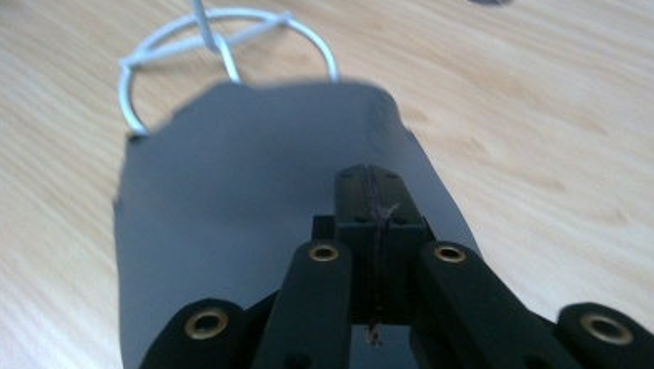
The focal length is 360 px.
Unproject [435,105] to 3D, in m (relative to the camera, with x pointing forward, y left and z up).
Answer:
(0.230, -0.069, 0.051)

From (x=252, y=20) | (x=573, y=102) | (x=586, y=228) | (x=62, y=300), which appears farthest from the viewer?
(x=252, y=20)

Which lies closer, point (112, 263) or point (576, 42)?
point (112, 263)

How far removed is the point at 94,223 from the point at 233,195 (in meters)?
0.070

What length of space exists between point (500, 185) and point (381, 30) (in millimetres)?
145

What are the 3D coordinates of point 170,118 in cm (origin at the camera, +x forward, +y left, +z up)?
(21.5, 9.3, 3.9)

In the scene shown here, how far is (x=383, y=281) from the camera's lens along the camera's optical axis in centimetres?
8.1

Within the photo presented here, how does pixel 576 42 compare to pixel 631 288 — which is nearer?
pixel 631 288

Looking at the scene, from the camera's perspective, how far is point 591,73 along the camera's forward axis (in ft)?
0.824

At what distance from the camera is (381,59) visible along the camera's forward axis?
25.2cm

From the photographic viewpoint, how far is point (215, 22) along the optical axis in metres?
0.267

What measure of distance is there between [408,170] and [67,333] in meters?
0.176

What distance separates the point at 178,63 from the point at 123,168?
87 mm

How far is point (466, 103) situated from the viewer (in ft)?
0.759

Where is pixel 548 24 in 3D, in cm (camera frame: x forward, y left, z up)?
(28.0, -17.4, 12.6)

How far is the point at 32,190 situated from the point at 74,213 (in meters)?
0.029

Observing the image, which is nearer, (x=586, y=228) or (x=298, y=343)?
(x=298, y=343)

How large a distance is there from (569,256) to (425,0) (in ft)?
0.723

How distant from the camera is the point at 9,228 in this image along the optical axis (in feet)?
0.578

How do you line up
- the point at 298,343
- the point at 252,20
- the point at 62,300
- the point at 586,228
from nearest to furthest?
the point at 298,343, the point at 62,300, the point at 586,228, the point at 252,20

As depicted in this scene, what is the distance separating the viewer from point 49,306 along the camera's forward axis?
15.8 centimetres

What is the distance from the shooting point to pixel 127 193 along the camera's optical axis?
0.186 metres

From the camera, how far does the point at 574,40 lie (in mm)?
270
